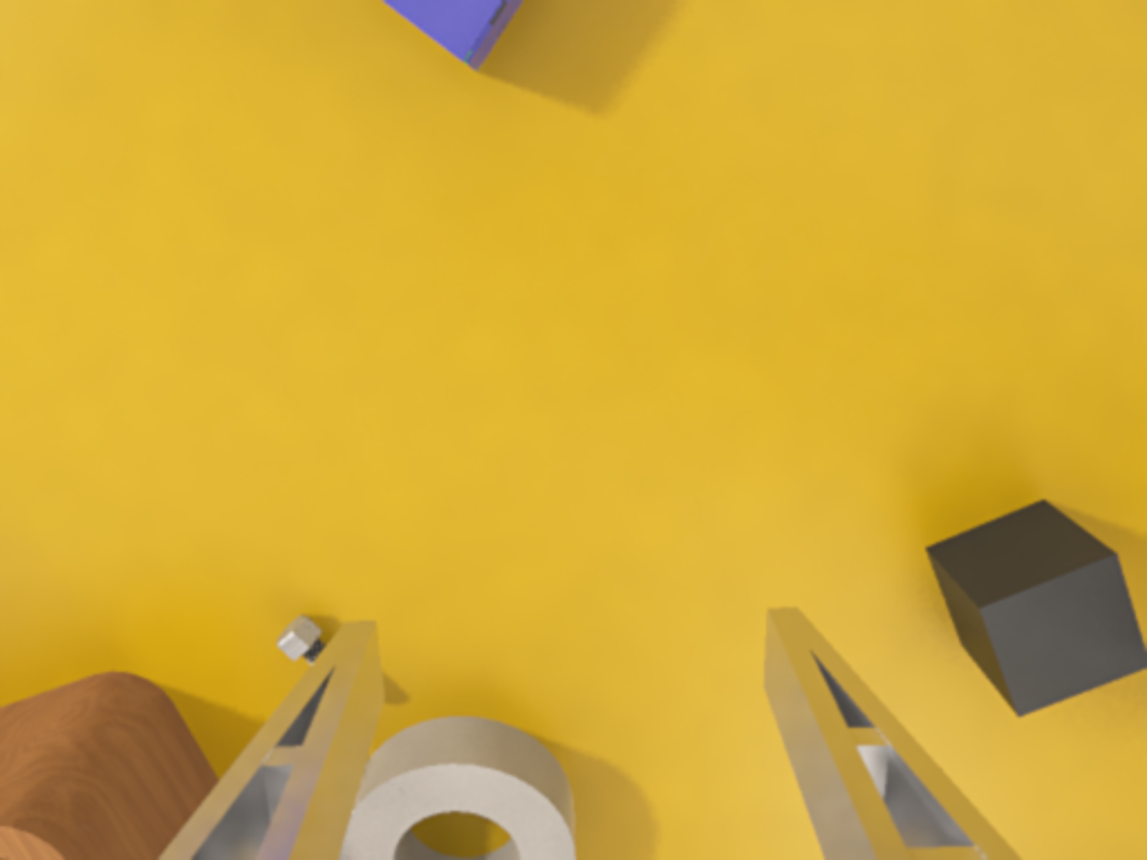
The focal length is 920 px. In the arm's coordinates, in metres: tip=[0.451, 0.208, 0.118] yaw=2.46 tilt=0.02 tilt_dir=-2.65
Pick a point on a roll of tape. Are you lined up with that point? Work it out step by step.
Roll of tape: pixel (462, 778)
Spot straight below the gripper: (563, 423)
Offset right in the picture ≈ -0.028 m
Offset up in the picture ≈ -0.083 m
Picture right, in the arm's axes = (cos(yaw), sin(yaw)) = (cos(2.46), sin(2.46)) = (-0.777, 0.630)
Picture up, in the arm's axes = (-sin(yaw), cos(yaw)) = (-0.630, -0.777)
Move = offset right × picture right + offset up × picture up = -0.028 × (-0.777, 0.630) + (-0.083) × (-0.630, -0.777) = (0.074, 0.047) m
Target = tip + move = (0.451, 0.208) + (0.074, 0.047) = (0.525, 0.255) m
Distance to move = √(0.074² + 0.047²) = 0.088 m
Lined up (within 0.02 m)? 0.088 ≥ 0.02, so no
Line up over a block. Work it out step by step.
Block: pixel (1038, 605)
Spot straight below the gripper: (563, 423)
Offset right in the picture ≈ 0.101 m
Offset up in the picture ≈ -0.035 m
Picture right, in the arm's axes = (cos(yaw), sin(yaw)) = (cos(2.46), sin(2.46)) = (-0.777, 0.630)
Picture up, in the arm's axes = (-sin(yaw), cos(yaw)) = (-0.630, -0.777)
Move = offset right × picture right + offset up × picture up = 0.101 × (-0.777, 0.630) + (-0.035) × (-0.630, -0.777) = (-0.056, 0.091) m
Target = tip + move = (0.451, 0.208) + (-0.056, 0.091) = (0.395, 0.299) m
Distance to move = √((-0.056)² + 0.091²) = 0.107 m
Already lined up (within 0.02 m)? 0.107 ≥ 0.02, so no
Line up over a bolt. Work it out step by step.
Bolt: pixel (301, 639)
Spot straight below the gripper: (563, 423)
Offset right in the picture ≈ -0.065 m
Offset up in the picture ≈ -0.049 m
Picture right, in the arm's axes = (cos(yaw), sin(yaw)) = (cos(2.46), sin(2.46)) = (-0.777, 0.630)
Picture up, in the arm's axes = (-sin(yaw), cos(yaw)) = (-0.630, -0.777)
Move = offset right × picture right + offset up × picture up = -0.065 × (-0.777, 0.630) + (-0.049) × (-0.630, -0.777) = (0.081, -0.003) m
Target = tip + move = (0.451, 0.208) + (0.081, -0.003) = (0.532, 0.205) m
Distance to move = √(0.081² + (-0.003)²) = 0.081 m
Already lined up (within 0.02 m)? 0.081 ≥ 0.02, so no
